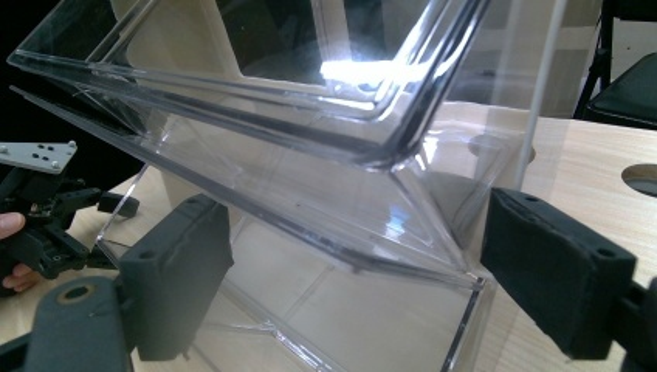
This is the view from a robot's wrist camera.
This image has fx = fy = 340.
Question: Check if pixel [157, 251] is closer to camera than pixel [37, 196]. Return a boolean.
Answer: True

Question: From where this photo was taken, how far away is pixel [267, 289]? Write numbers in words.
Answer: Two hundred eighty-eight millimetres.

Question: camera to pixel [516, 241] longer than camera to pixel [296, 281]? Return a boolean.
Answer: False

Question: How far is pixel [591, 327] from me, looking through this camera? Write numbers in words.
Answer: Sixty-seven millimetres.

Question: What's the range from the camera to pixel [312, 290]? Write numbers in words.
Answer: Two hundred seventy-seven millimetres.

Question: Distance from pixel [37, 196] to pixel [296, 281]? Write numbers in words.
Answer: Two hundred fifty-one millimetres.

